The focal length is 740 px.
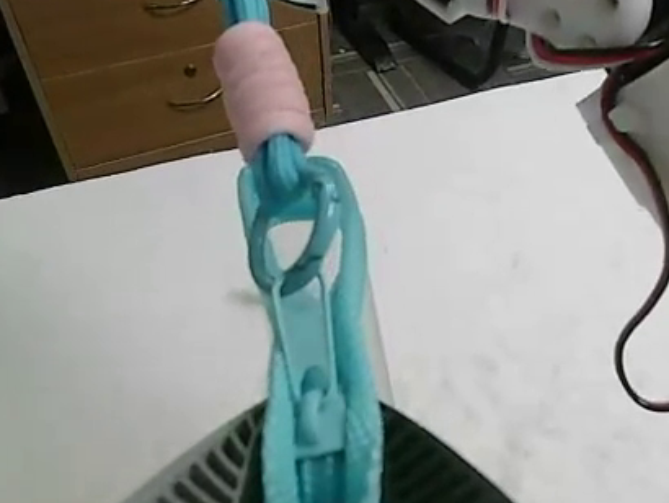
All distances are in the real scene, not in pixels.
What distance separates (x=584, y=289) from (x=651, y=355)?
6.0 centimetres

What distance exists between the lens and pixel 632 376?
1.386 feet

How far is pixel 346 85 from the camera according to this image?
2.142m

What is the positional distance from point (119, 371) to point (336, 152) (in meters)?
0.253

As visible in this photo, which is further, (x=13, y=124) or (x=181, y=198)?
(x=13, y=124)

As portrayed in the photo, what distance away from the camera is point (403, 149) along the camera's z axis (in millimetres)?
599

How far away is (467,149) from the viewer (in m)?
0.593

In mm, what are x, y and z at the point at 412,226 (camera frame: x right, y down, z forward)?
(56, -18, 531)

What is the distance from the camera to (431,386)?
427mm

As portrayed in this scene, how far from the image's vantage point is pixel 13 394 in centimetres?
44.7

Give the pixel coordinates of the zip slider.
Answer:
[309, 402]

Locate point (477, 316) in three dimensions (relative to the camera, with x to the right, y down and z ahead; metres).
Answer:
(0.090, 0.041, 0.464)

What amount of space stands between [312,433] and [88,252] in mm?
458

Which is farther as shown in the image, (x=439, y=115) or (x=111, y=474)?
(x=439, y=115)

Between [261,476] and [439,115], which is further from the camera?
[439,115]

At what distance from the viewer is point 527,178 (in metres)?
0.560

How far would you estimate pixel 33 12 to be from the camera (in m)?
1.287

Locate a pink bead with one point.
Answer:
(263,84)

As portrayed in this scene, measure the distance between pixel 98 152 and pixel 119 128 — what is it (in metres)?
0.069
